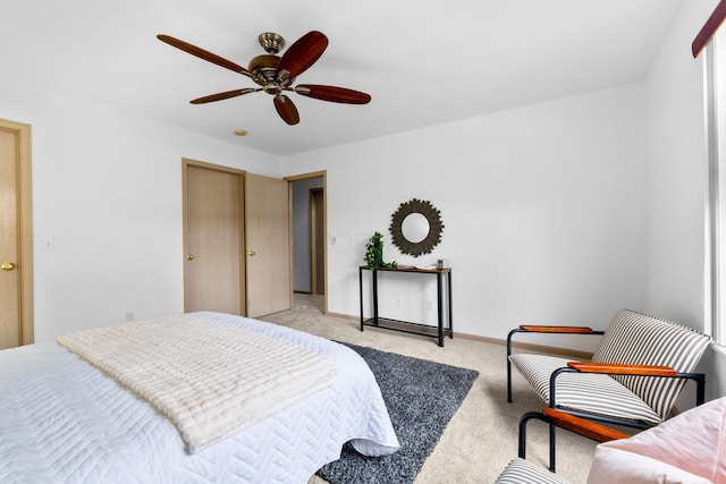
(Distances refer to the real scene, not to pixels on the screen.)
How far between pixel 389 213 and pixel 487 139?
1356 mm

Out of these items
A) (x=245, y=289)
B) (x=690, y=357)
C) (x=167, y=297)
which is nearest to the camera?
(x=690, y=357)

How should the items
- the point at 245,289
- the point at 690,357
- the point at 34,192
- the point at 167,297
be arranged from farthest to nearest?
1. the point at 245,289
2. the point at 167,297
3. the point at 34,192
4. the point at 690,357

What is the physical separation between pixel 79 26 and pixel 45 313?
7.47 ft

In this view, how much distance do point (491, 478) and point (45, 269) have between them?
3578 millimetres

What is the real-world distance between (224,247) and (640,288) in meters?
4.44

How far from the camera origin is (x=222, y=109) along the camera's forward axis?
2928 millimetres

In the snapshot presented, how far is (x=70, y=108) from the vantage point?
8.70 ft

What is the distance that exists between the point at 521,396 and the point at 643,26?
2.49m

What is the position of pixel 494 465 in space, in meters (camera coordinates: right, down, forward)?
(0.64, 1.09, 1.47)

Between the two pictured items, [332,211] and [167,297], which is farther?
[332,211]

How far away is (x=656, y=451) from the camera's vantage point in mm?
714

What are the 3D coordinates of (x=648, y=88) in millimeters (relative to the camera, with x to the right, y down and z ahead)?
(2270, -1218, 2385)

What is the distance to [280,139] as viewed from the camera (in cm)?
386

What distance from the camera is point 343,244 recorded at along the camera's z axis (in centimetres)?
416

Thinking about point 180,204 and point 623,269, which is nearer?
point 623,269

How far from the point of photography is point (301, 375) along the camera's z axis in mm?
1156

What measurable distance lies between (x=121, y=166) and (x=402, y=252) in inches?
121

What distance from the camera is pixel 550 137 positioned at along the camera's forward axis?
2.85m

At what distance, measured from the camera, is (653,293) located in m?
2.27

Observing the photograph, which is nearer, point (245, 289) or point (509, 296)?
point (509, 296)

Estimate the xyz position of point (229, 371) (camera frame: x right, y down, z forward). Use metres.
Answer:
(-0.51, 0.50, 1.15)

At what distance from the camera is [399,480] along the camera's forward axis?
1351mm
